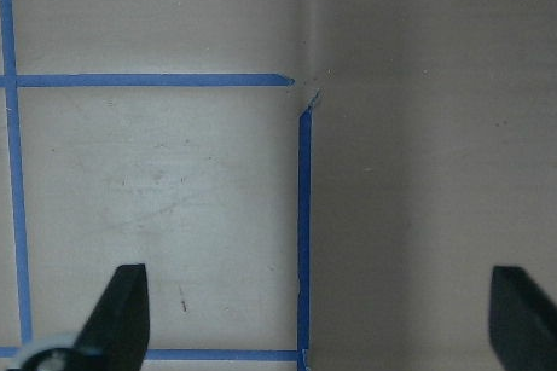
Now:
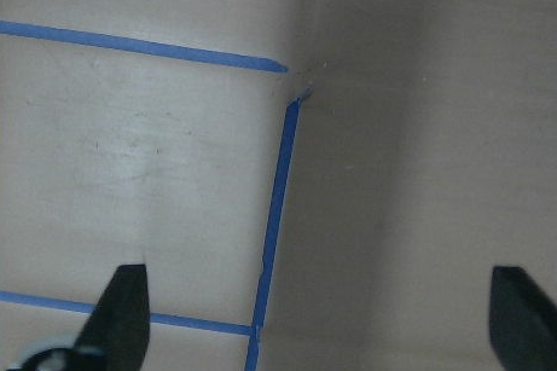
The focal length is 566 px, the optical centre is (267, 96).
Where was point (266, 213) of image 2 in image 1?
[295, 227]
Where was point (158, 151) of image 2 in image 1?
[182, 180]
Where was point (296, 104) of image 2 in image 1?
[307, 113]
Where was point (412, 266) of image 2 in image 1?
[448, 261]
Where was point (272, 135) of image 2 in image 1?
[289, 148]
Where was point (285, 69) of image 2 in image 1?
[292, 81]
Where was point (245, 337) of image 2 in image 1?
[293, 363]
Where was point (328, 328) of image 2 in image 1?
[374, 339]
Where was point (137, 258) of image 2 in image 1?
[174, 292]
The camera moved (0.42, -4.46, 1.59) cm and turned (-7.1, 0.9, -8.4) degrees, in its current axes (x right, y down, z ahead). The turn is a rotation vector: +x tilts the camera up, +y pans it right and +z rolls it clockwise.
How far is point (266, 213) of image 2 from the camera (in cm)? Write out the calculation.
Same point in image 1: (295, 227)
Lens distortion: small
With the camera's turn undone = (295, 227) rotated by (7.1, -0.9, 8.4) degrees = (272, 157)
Shift in y = 157 - 213 = -56 px
Pixels from centre = 157 - 96 = 61 px
Depth = (focal length · move down - pixels from centre · move ahead) / shift = (566 · (-4.46) - 61 · 1.59) / (-56) = (-2524.36 - 96.99) / (-56) = -2621.35 / (-56) = 46.8 cm
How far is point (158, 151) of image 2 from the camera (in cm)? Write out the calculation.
Same point in image 1: (182, 180)
Lens distortion: small
With the camera's turn undone = (182, 180) rotated by (7.1, -0.9, 8.4) degrees = (168, 96)
Shift in y = 96 - 151 = -55 px
Pixels from centre = 96 - 96 = 0 px
Depth = (focal length · move down - pixels from centre · move ahead) / shift = (566 · (-4.46) - 0 · 1.59) / (-55) = (-2524.36 - 0) / (-55) = -2524.36 / (-55) = 45.9 cm
